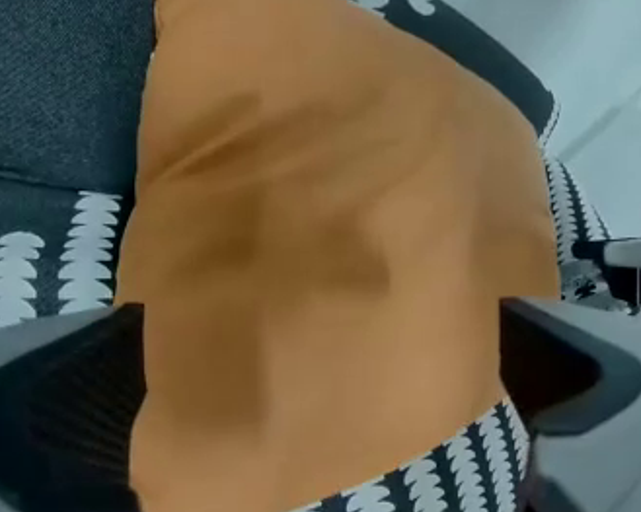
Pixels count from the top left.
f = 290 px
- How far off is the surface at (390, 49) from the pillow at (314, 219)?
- about 135 mm
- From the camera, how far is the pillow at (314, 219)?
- about 160 mm
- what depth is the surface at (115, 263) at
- about 255 mm
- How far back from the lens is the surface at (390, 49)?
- about 170 mm
